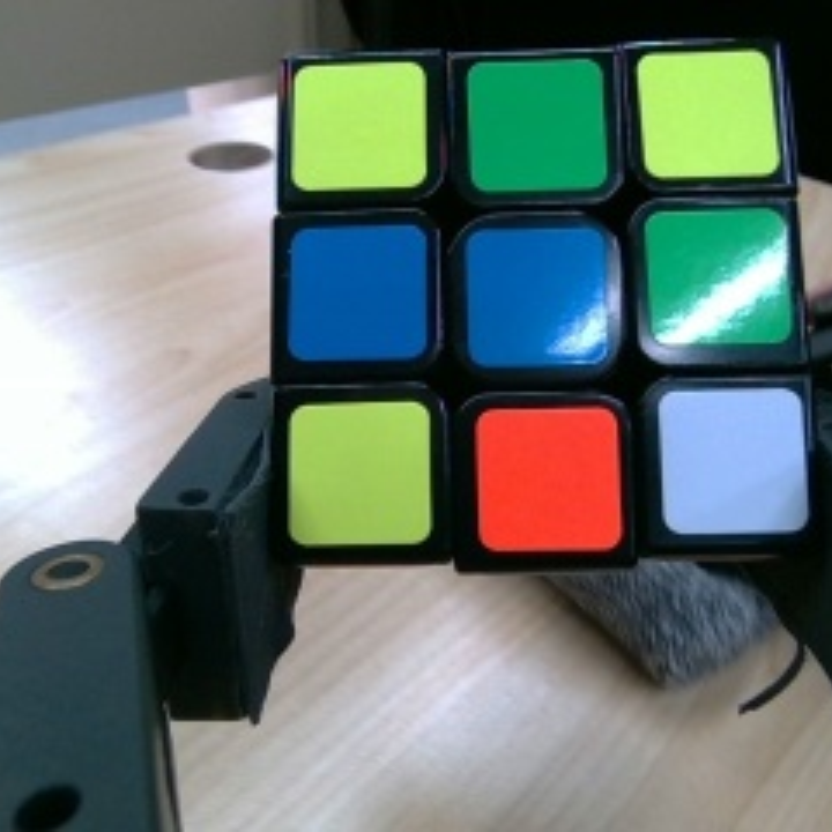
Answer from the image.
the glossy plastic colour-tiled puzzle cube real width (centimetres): 6
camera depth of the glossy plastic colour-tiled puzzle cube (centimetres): 9
